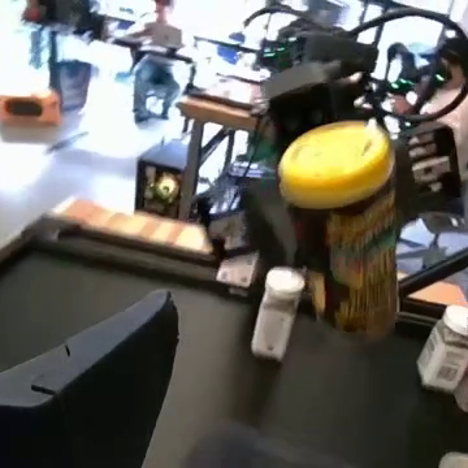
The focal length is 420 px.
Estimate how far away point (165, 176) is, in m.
2.00
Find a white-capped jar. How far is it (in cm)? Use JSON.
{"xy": [446, 355], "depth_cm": 51.7}
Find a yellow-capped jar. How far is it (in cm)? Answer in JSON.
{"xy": [337, 161], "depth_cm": 18.1}
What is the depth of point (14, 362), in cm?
43.3
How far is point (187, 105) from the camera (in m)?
1.71
